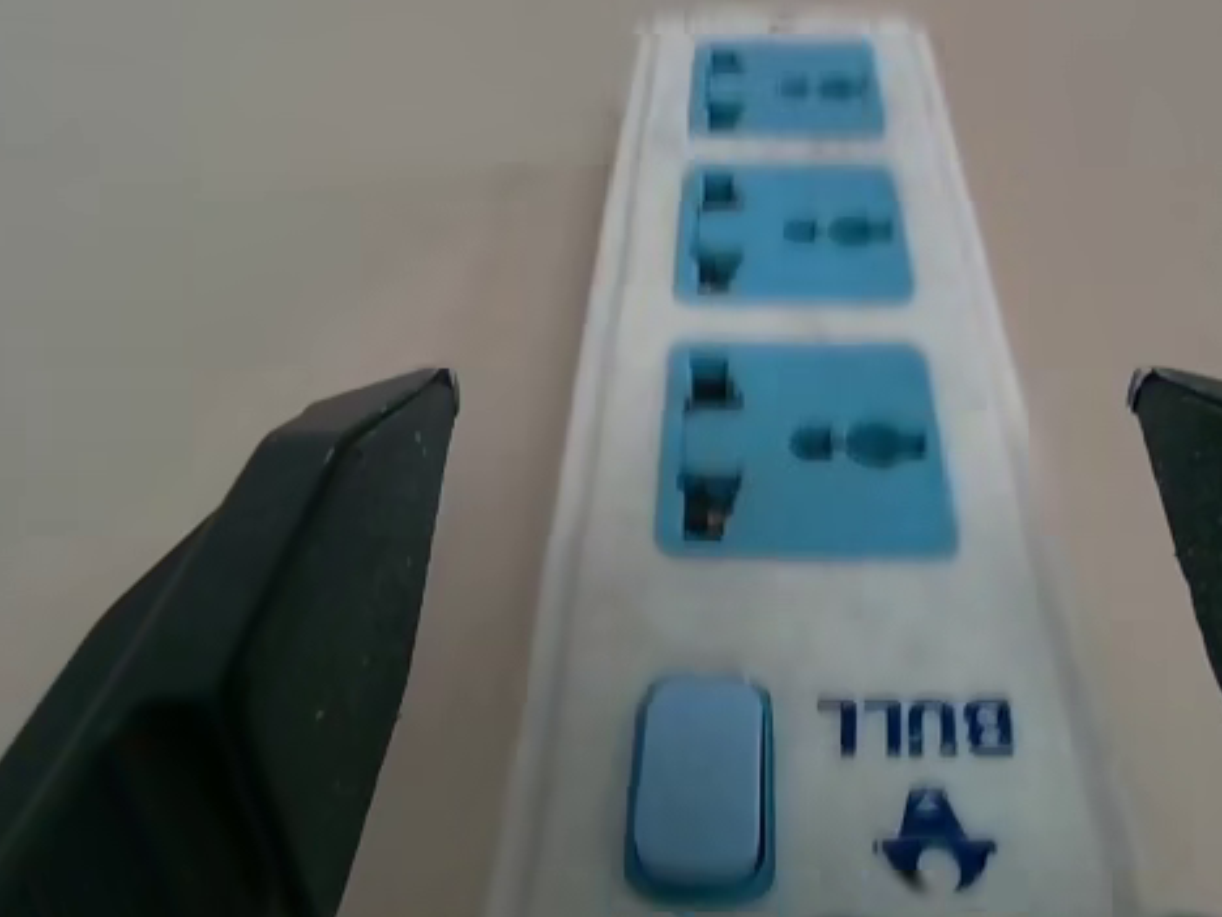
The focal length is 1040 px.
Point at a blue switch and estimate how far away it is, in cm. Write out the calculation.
Pixel: (703, 821)
Edge pixels: (630, 790), (771, 790)
Size in pixels = 771 - 630 = 141 px
Actual size: about 1.2 cm
Depth = focal length * actual size / size in pixels = 1040 * 1.2 / 141 = 8.9 cm
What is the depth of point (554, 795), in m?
0.092
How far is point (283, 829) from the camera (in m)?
0.065
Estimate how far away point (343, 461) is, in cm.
7.5
